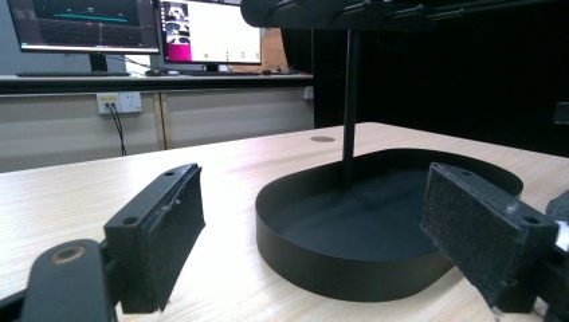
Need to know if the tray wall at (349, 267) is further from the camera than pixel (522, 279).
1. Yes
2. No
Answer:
1
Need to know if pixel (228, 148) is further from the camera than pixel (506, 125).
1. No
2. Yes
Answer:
1
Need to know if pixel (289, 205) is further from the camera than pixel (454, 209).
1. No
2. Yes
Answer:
2
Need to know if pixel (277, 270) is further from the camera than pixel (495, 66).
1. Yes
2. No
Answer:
2
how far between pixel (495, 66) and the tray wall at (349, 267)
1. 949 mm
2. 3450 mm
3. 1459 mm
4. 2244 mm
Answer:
1
